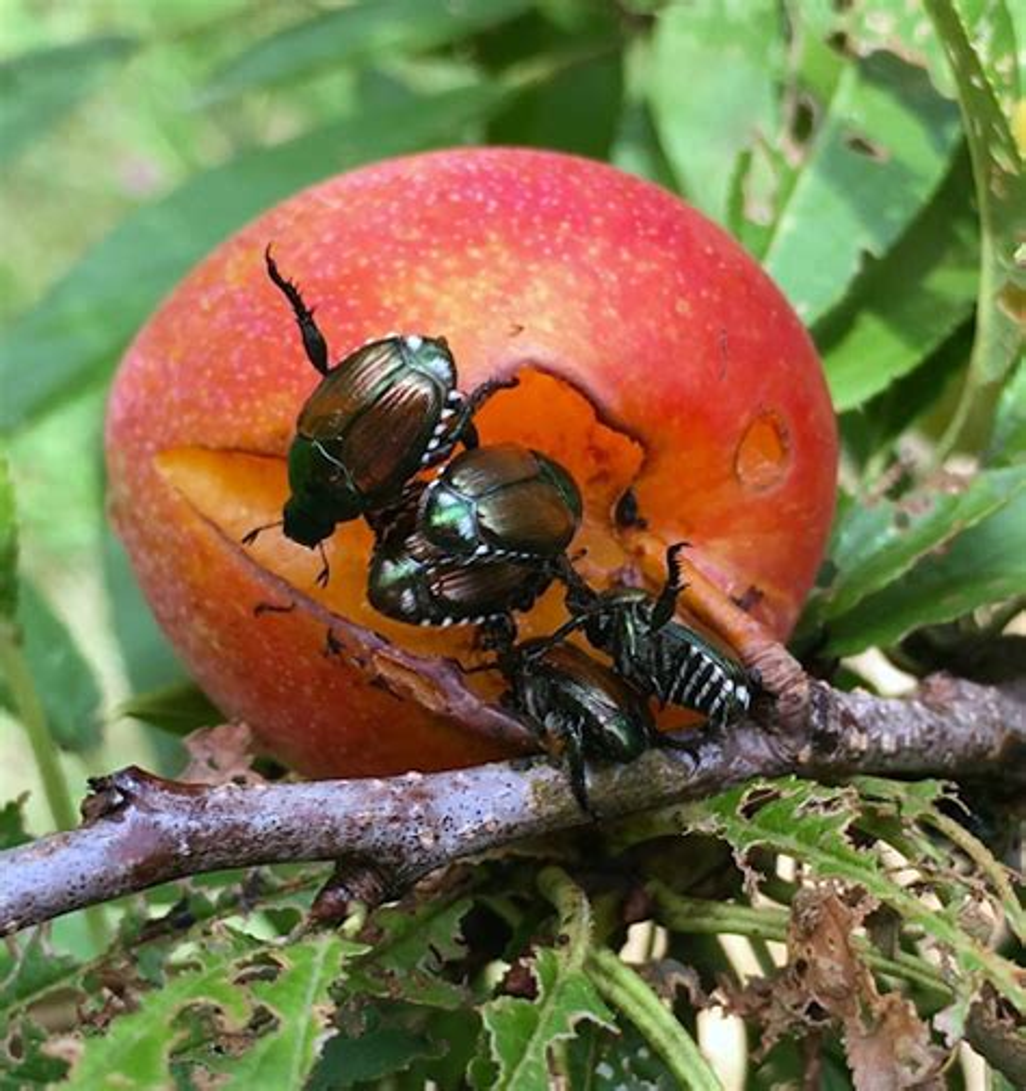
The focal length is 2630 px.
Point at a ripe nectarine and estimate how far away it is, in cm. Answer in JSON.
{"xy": [589, 397], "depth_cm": 15.7}
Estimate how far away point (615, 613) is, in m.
0.15
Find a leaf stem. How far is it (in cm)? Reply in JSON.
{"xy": [778, 931], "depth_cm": 15.4}
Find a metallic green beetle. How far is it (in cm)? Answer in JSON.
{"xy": [369, 425], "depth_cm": 15.1}
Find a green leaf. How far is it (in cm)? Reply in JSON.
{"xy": [860, 180], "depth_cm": 19.7}
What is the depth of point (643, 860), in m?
0.17
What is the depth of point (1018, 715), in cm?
17.0
